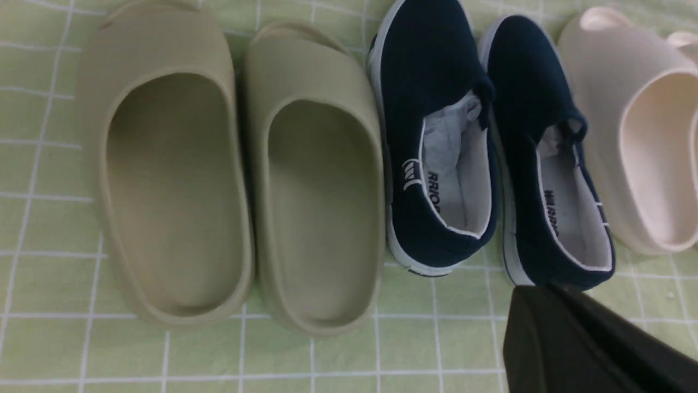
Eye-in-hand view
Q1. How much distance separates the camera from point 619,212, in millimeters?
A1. I'd say 430mm.

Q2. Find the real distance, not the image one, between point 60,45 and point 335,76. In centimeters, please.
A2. approx 21.1cm

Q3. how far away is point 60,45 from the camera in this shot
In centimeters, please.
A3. 37.3cm from the camera.

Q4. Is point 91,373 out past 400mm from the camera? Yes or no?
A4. no

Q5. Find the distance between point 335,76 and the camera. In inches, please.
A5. Around 13.7in.

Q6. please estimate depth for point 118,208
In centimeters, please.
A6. Point 118,208 sits about 31.3cm away.

